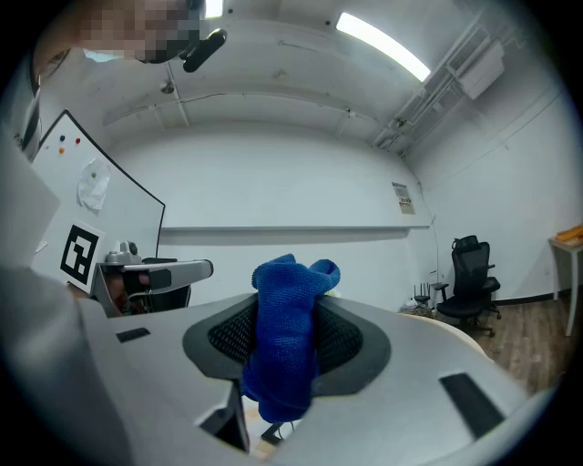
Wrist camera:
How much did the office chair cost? I can't tell from the photo.
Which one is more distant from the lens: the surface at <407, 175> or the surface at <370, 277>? surface at <407, 175>
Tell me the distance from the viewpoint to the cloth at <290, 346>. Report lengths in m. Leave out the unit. 0.08
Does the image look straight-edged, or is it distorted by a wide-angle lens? It is distorted by a wide-angle lens, with dark rounded corners.
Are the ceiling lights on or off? The ceiling lights are on.
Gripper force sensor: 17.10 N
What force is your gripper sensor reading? My gripper force sensor reads 17.10 N.
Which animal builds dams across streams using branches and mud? Beavers build dams across streams using branches and mud.
